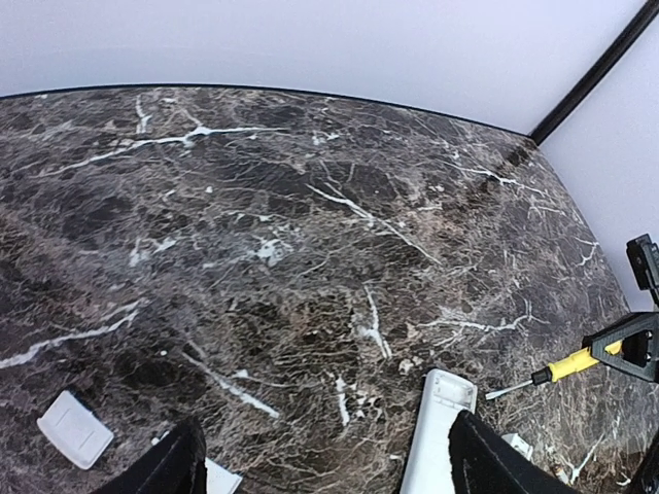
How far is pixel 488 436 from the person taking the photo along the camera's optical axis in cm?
7.3

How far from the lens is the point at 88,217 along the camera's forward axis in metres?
0.263

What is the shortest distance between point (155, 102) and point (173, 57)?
0.229ft

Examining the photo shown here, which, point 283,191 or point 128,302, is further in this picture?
point 283,191

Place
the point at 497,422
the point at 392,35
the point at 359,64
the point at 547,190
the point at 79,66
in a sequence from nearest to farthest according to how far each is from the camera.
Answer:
the point at 497,422 → the point at 79,66 → the point at 392,35 → the point at 359,64 → the point at 547,190

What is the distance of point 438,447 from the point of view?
24.7cm

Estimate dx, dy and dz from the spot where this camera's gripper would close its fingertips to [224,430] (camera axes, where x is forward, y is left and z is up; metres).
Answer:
(0.129, 0.070, -0.075)

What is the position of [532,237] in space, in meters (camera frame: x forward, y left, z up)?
(0.489, -0.334, 0.017)

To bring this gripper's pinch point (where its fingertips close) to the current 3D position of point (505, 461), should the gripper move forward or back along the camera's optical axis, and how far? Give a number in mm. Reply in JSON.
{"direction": "back", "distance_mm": 31}

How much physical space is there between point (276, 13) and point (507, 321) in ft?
1.524

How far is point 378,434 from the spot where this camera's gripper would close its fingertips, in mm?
196

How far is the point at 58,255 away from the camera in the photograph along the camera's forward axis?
0.774ft

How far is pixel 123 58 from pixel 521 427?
628 mm

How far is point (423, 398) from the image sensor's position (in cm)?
27.6

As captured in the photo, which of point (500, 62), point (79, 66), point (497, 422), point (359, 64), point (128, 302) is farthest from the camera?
point (500, 62)

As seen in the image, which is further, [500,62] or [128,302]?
[500,62]

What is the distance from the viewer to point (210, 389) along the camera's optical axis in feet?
0.768

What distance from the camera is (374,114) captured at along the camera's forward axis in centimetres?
49.2

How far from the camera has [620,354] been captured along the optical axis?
0.244m

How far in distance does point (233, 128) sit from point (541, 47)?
59.6 centimetres

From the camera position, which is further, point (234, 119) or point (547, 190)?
point (547, 190)

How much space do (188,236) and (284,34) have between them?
0.959ft

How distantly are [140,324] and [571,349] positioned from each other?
0.518 meters

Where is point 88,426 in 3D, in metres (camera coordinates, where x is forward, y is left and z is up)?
(0.185, 0.160, -0.122)

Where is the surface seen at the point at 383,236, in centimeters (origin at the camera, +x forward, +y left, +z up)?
(37.1, -6.7, 1.3)

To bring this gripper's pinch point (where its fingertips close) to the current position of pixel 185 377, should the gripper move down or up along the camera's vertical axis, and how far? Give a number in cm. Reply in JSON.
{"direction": "down", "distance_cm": 3.9}

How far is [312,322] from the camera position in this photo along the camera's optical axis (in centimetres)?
29.1
